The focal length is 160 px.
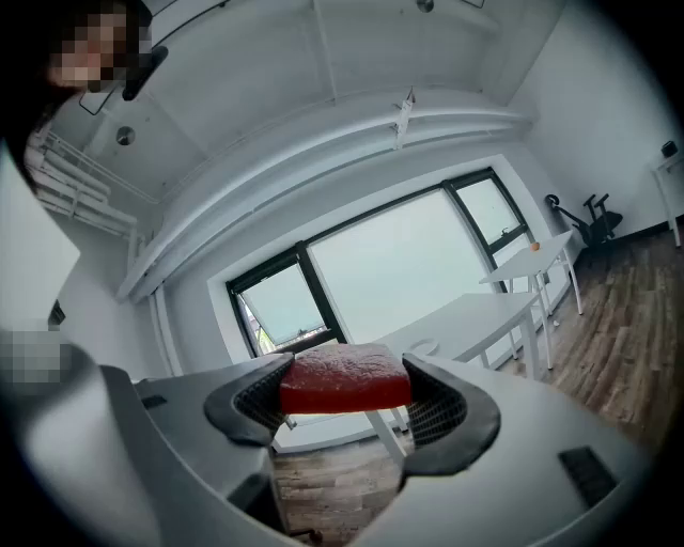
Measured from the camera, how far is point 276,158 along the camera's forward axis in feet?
2.475

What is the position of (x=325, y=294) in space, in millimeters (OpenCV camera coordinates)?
(-138, 168, 1251)

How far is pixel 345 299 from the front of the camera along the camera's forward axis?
4.209ft

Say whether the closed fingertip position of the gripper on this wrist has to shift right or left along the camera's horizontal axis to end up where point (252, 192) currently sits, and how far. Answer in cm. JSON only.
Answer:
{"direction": "left", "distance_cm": 60.0}

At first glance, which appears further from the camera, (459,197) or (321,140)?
(459,197)

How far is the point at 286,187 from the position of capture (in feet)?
3.268

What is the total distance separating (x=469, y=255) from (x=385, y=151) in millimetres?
1124

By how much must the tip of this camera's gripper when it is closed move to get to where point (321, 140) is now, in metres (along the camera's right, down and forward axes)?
(-0.114, -0.789, 0.638)

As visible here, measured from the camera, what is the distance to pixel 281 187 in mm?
977

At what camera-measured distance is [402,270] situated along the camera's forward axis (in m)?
1.262

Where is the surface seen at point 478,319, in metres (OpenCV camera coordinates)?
(0.532, 0.186, 0.514)

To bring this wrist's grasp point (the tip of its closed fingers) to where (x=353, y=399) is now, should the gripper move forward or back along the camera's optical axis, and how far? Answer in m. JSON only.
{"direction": "back", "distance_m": 0.032}

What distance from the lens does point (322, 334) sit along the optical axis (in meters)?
1.225

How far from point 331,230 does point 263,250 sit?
0.576 m

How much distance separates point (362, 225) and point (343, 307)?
2.258 feet

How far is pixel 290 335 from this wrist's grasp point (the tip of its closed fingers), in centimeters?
139.8

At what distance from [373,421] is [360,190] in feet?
4.237

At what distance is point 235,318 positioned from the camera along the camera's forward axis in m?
1.271

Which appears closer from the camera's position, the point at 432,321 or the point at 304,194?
the point at 432,321

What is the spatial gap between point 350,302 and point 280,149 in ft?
3.769

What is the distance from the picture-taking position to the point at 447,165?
1.060m

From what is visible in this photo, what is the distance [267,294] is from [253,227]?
59.0cm

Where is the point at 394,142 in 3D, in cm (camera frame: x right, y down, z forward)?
(35.8, -90.2, 90.9)

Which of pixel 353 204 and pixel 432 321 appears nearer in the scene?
pixel 432 321

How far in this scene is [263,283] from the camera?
4.458 feet
